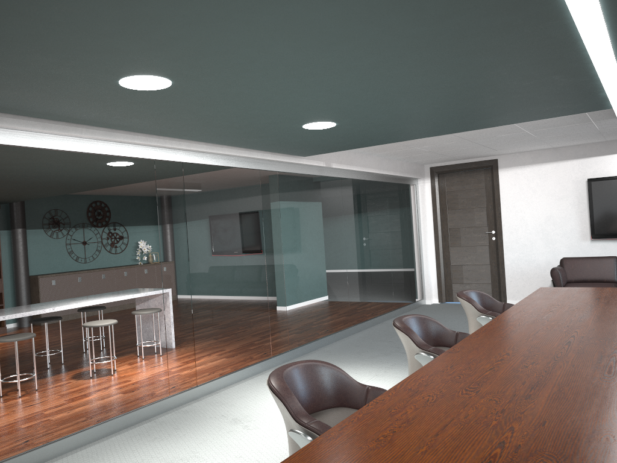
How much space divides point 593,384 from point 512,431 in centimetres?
53

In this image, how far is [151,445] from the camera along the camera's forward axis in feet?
10.9

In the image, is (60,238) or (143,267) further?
(143,267)

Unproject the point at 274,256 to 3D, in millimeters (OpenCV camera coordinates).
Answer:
(-331, 243, 5195)

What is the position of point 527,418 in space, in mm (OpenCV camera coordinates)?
(609, 520, 1486)

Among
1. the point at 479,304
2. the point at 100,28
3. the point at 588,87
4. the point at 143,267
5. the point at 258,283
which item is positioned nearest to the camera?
the point at 100,28

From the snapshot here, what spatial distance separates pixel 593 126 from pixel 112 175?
5324 mm

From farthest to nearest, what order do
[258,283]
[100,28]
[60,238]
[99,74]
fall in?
[60,238]
[258,283]
[99,74]
[100,28]

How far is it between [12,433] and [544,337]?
350 centimetres

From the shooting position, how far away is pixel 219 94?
9.49 feet

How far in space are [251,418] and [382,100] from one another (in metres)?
2.30

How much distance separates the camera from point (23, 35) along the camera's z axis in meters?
1.92

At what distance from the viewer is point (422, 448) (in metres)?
1.34

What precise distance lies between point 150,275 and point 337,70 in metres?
8.95

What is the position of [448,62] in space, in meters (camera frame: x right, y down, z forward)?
(0.68, -0.81, 2.58)

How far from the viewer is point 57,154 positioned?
442cm

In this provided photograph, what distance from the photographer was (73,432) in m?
3.64

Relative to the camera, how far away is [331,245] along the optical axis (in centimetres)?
610

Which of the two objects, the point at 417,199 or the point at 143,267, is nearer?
the point at 417,199

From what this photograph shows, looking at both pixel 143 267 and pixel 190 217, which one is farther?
pixel 143 267

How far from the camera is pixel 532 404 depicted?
5.24ft

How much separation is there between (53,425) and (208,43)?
10.1 feet

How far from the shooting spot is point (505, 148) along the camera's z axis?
23.4 feet
